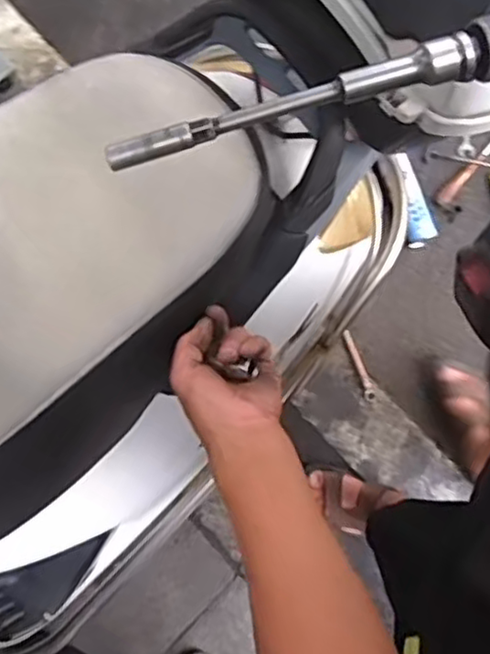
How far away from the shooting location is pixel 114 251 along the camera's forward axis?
0.557 metres

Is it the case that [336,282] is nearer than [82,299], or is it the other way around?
[82,299]

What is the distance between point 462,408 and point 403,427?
0.425 ft

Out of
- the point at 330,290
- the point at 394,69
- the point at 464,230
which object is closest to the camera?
the point at 394,69

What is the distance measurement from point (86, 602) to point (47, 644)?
0.218ft

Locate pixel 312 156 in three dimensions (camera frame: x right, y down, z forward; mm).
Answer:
(69, -174, 667)

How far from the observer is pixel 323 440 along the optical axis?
4.343ft

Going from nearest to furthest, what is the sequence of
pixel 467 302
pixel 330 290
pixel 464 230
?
pixel 467 302 < pixel 330 290 < pixel 464 230

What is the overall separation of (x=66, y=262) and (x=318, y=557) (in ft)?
0.962

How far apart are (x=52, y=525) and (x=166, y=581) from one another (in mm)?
530

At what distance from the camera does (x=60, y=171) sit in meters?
0.560

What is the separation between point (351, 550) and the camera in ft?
4.128

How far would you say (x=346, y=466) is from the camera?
51.77 inches

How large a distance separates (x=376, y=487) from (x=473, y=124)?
2.905 ft

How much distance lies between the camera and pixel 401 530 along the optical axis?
31.95 inches

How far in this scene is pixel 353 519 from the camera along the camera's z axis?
124.7 centimetres

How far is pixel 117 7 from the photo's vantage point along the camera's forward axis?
56.44 inches

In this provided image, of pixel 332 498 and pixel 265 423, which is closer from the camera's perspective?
pixel 265 423

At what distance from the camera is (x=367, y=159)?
669 mm

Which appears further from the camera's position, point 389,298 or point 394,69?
point 389,298

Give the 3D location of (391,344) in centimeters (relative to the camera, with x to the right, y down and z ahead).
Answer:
(29.2, 3.1, 134.7)

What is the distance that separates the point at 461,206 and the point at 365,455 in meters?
0.548

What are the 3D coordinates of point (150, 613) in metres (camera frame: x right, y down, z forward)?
(-0.163, 0.485, 1.243)
